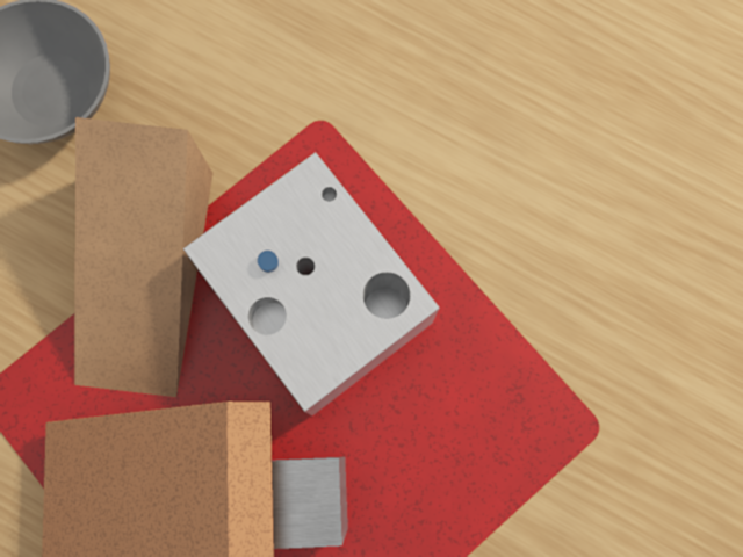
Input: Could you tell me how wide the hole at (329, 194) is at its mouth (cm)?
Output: 1cm
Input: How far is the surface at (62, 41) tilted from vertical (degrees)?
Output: 46 degrees
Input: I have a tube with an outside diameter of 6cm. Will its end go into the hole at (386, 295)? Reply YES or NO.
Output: NO
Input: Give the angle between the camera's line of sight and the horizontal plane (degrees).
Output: 79 degrees
